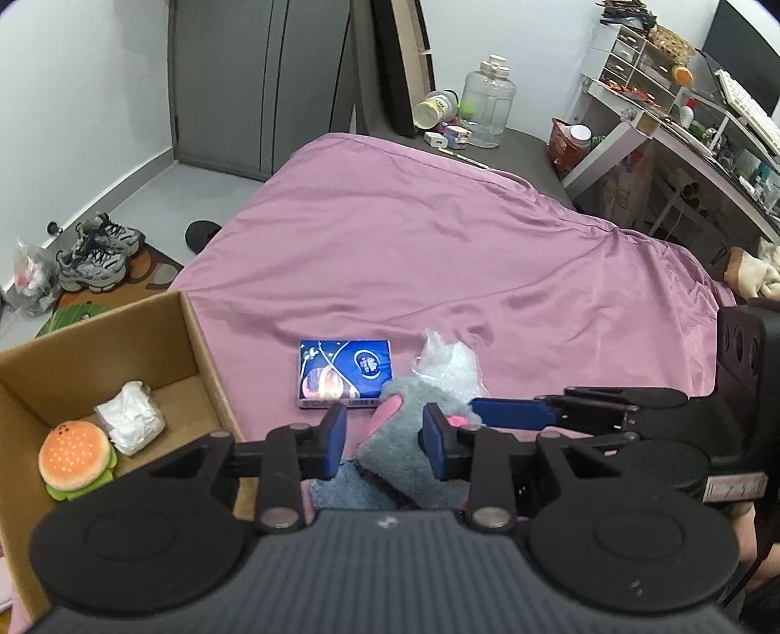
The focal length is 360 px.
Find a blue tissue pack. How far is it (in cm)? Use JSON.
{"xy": [347, 373], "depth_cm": 27.3}
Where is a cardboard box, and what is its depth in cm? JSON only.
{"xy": [90, 348], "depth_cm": 16.9}
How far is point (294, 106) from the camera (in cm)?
103.0
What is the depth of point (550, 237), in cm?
46.8
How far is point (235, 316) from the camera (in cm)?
29.6
